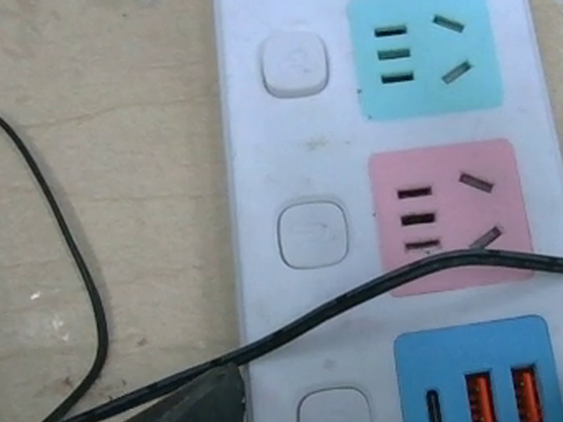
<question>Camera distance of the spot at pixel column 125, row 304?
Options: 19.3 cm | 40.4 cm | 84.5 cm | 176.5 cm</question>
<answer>19.3 cm</answer>
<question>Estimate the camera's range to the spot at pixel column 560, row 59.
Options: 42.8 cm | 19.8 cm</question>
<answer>19.8 cm</answer>
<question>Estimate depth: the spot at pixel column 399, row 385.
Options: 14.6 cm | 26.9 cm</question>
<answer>14.6 cm</answer>
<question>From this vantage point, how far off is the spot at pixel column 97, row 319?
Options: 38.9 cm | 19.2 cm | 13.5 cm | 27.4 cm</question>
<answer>19.2 cm</answer>
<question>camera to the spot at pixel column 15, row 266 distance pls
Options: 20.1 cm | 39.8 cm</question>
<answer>20.1 cm</answer>
